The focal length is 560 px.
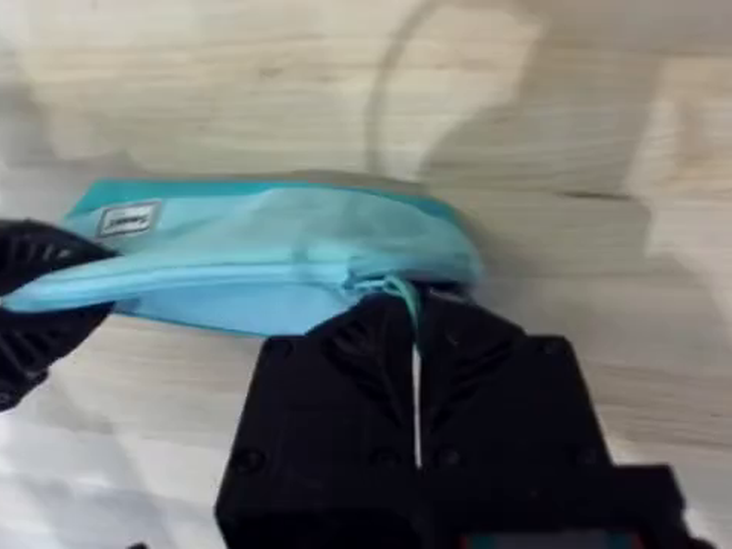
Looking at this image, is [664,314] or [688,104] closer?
[688,104]

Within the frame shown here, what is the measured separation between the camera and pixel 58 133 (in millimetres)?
336

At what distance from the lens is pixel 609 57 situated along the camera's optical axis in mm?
245

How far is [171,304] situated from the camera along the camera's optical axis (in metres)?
0.268

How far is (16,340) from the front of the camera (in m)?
0.253

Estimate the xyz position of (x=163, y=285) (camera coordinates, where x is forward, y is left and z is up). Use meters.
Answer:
(0.247, 0.086, -0.005)

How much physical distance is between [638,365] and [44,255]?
0.292m

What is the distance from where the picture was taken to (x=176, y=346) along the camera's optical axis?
1.196 ft

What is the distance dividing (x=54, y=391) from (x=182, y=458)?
10.1 centimetres

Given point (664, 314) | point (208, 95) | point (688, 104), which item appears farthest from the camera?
point (208, 95)

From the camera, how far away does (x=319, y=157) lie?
0.979 ft

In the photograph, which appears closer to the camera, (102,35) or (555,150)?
(555,150)

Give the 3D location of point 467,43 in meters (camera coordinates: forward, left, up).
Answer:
(0.260, -0.048, 0.110)

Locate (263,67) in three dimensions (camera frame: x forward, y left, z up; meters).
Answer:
(0.291, 0.052, 0.106)

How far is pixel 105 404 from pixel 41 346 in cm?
15.4

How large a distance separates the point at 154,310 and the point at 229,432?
0.135 metres

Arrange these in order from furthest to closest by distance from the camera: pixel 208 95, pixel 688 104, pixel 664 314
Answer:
pixel 208 95, pixel 664 314, pixel 688 104

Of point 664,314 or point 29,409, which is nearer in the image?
point 664,314

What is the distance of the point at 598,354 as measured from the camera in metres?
0.292

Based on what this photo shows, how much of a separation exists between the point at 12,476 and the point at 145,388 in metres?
0.155

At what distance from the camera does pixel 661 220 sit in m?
0.261

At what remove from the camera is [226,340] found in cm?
35.2

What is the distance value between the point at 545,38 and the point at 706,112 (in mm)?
81
